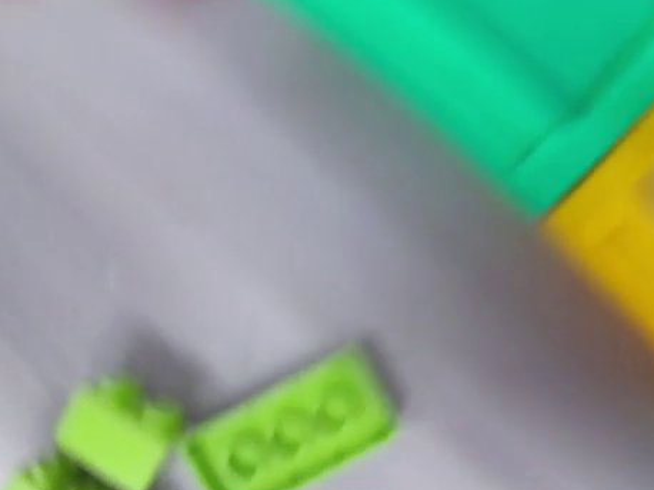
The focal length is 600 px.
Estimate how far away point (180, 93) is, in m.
0.203
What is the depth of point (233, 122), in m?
0.202
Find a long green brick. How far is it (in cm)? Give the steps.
Position in the image: (282, 440)
Opposite edges: (203, 483), (382, 385)
Span in the image = √((382 − 203)² + (483 − 385)²) = 204 px
Actual span ≈ 6.5 cm
Distance from the camera = focal length × actual span / span in the image = 600 × 6.5 / 204 = 19.1 cm
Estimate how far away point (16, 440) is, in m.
0.193
